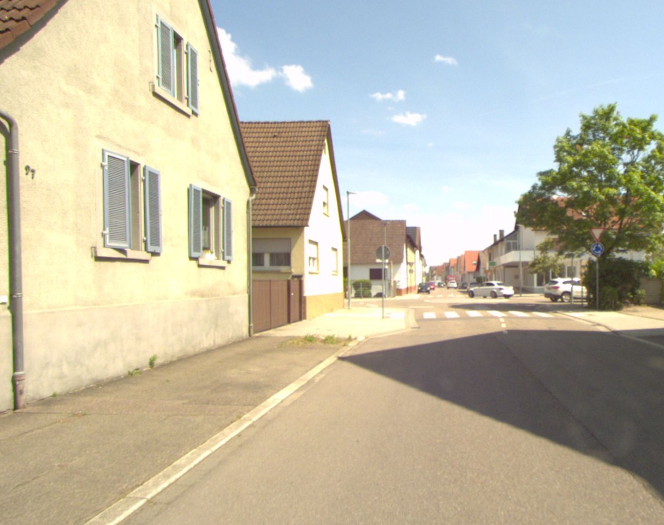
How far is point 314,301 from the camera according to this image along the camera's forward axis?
67.5 ft

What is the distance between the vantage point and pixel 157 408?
7205 millimetres

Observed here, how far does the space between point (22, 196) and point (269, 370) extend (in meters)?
4.63

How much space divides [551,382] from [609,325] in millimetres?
10149

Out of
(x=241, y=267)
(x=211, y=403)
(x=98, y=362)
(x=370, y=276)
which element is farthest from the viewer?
(x=370, y=276)

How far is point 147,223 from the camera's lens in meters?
9.37

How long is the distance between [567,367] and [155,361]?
747cm

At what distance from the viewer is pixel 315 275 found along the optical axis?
21.1 metres

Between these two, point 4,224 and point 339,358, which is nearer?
point 4,224

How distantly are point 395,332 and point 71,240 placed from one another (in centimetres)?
1021

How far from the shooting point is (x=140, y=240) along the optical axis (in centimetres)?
927

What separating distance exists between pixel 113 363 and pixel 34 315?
1.66 m

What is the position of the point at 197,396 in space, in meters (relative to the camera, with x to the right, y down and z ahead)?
(-1.86, 2.00, 7.80)

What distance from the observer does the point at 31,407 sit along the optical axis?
6.92 m

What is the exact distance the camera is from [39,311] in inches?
282

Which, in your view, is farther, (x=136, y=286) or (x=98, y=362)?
(x=136, y=286)

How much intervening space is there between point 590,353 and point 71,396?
945 cm

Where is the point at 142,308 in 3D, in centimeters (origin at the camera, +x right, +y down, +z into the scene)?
(-306, 81, 929)

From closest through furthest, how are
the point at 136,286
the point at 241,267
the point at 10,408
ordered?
the point at 10,408
the point at 136,286
the point at 241,267

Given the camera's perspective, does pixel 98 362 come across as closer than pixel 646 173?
Yes

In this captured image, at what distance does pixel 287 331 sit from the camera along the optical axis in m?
16.6

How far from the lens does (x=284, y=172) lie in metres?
21.9

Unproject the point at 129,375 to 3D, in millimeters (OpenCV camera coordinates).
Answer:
(-3120, 1840, 8805)
